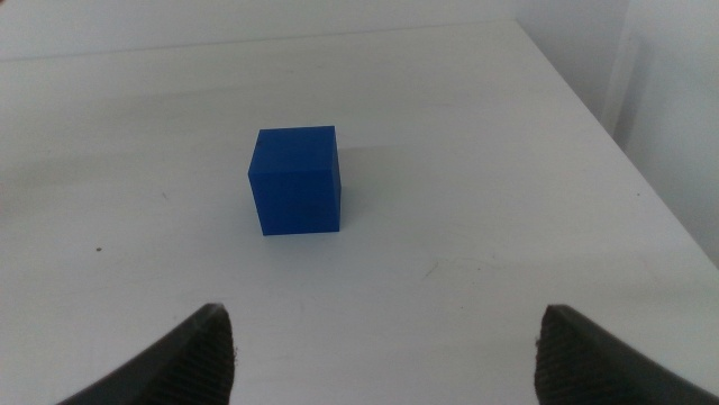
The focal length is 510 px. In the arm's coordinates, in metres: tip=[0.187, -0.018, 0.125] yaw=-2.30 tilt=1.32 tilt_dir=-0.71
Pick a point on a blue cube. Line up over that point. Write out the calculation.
Blue cube: at (293, 174)
Where the gripper would land: below the picture
Offset right in the picture ≈ -0.049 m
Offset up in the picture ≈ 0.178 m
Picture right, in the arm's axes = (cos(yaw), sin(yaw)) = (cos(-2.30), sin(-2.30)) = (-0.666, -0.746)
Picture up, in the arm's axes = (-sin(yaw), cos(yaw)) = (0.746, -0.666)
Move = offset right × picture right + offset up × picture up = -0.049 × (-0.666, -0.746) + 0.178 × (0.746, -0.666) = (0.165, -0.082) m
New position = tip + move = (0.187, -0.018) + (0.165, -0.082) = (0.352, -0.100) m
Length of the move = √(0.165² + (-0.082)²) = 0.184 m
Lined up before the move (within 0.02 m)? 0.184 ≥ 0.02, so no
